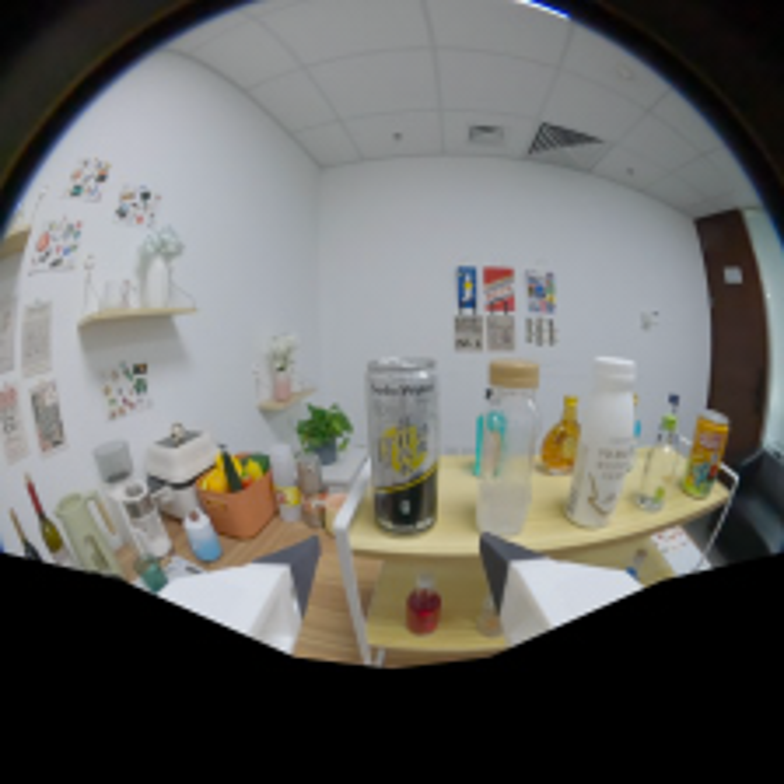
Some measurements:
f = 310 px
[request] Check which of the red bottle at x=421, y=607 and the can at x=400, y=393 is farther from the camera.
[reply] the red bottle
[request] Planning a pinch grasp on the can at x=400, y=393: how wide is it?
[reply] about 5.0 cm
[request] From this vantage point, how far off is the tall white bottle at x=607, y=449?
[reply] about 19.6 cm
